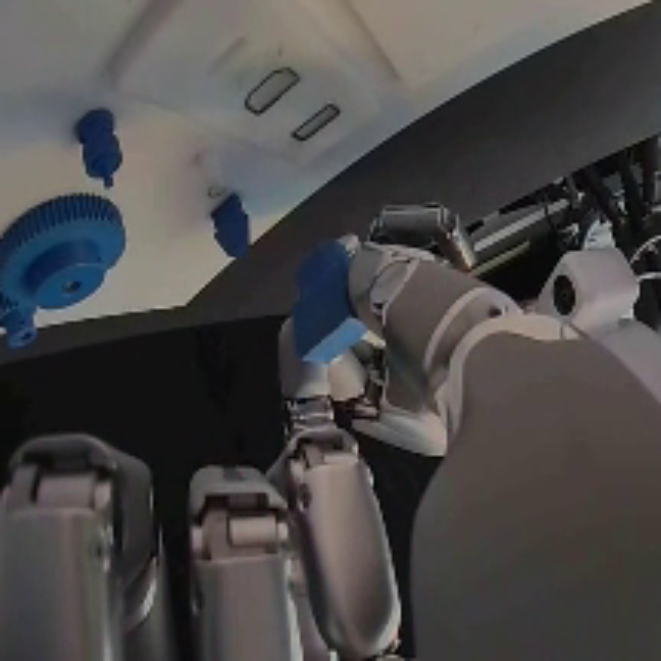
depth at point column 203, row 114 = 6 inches.
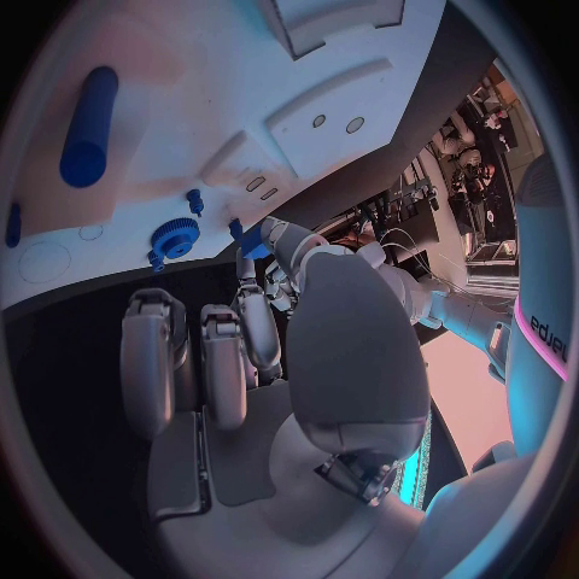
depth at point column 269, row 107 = 4 inches.
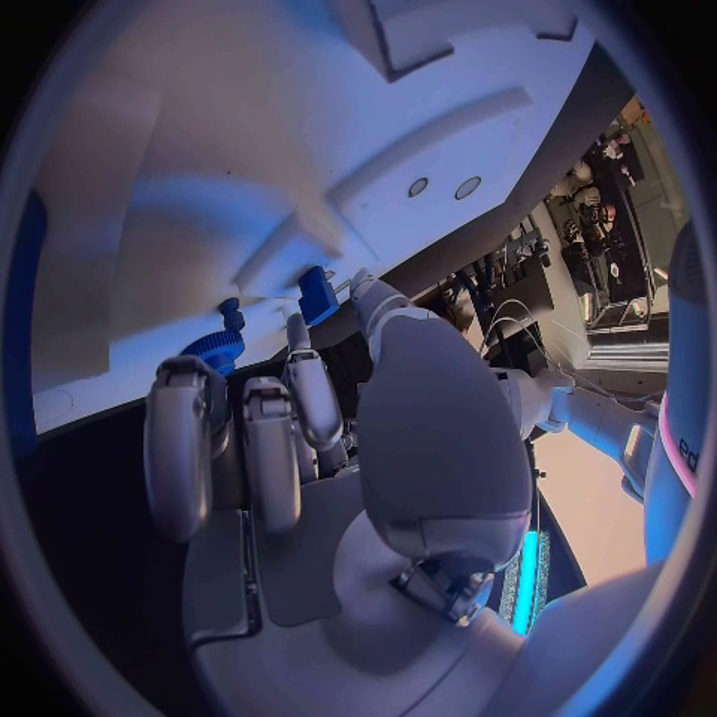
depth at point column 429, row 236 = 6 inches.
